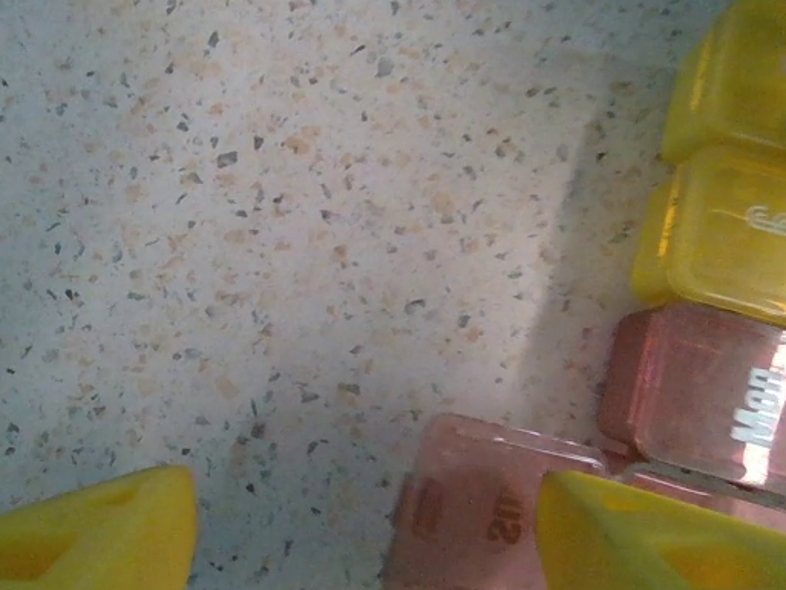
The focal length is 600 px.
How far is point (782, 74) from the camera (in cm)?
10.6
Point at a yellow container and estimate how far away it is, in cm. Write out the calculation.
Position in the image: (745, 229)
Edges: (737, 310), (766, 157)
Size in pixels = √((766 - 737)² + (310 - 157)²) = 156 px
Real size ≈ 2.8 cm
Distance = focal length × real size / size in pixels = 600 × 2.8 / 156 = 10.8 cm
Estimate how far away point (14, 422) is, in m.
0.126
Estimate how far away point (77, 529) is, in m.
0.070
